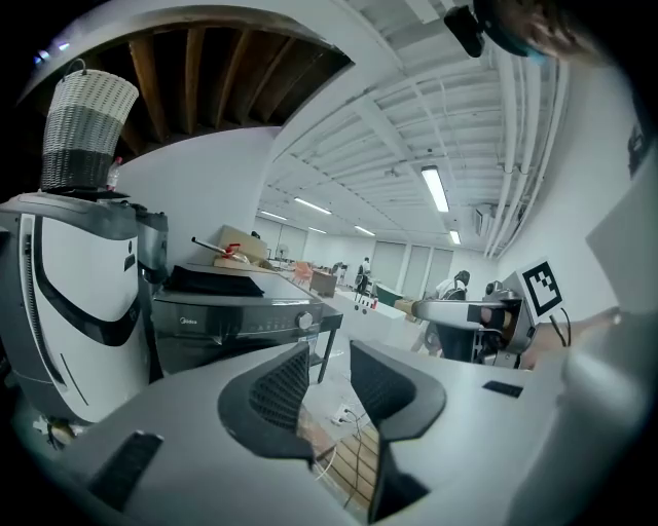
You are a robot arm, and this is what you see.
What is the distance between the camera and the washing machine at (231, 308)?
about 40.2 cm
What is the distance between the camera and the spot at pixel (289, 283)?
about 87.7 cm
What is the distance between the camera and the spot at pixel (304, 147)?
about 210.6 cm
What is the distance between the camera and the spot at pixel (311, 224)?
about 576.8 cm
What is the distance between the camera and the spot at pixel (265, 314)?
about 47.4 cm
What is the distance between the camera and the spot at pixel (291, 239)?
about 617.3 cm
